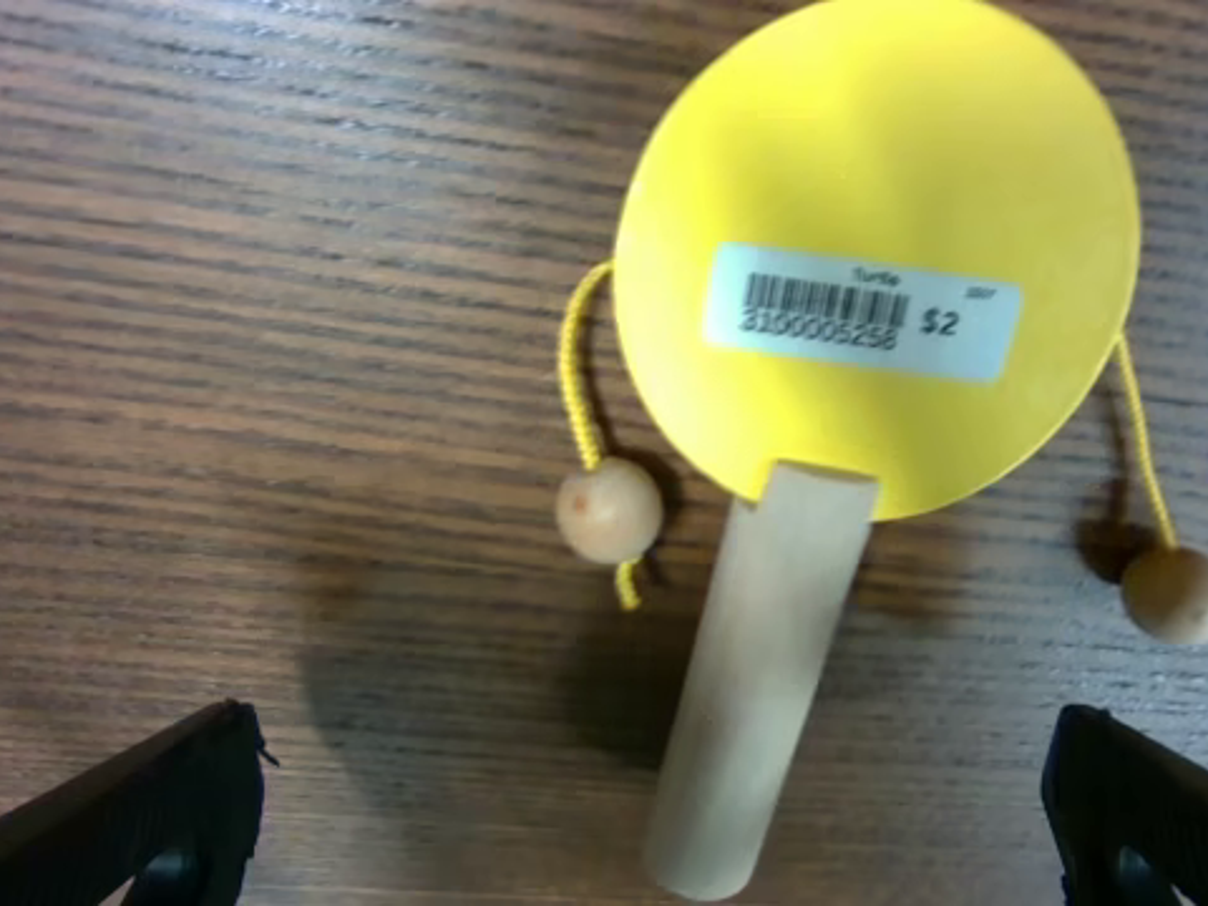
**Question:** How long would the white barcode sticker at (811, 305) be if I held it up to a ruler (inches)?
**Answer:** about 1.2 inches

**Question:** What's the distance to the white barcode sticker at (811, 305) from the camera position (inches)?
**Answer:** about 3.0 inches

